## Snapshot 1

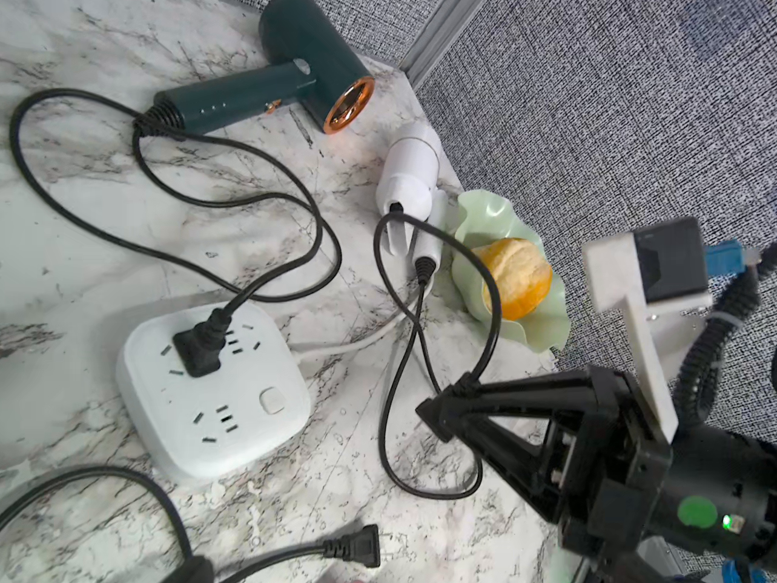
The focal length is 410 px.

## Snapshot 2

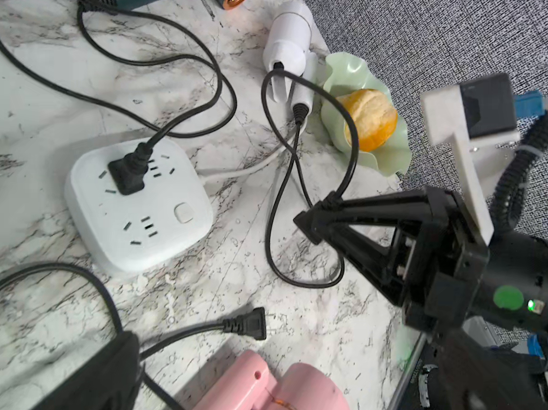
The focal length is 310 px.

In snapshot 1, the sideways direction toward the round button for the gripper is left.
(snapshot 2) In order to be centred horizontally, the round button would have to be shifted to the right.
